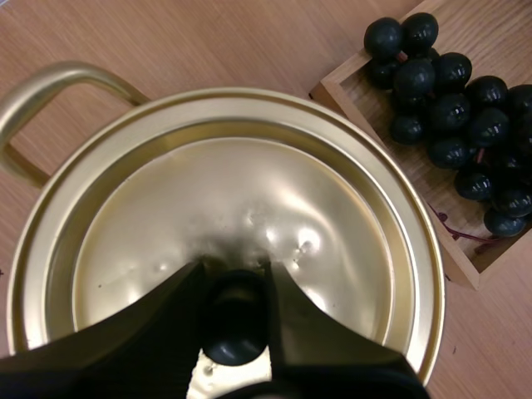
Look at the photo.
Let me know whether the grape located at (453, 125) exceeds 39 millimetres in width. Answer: no
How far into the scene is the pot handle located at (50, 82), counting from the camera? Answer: 10.2 centimetres.
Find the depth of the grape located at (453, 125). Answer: I'd estimate 16.9 centimetres.
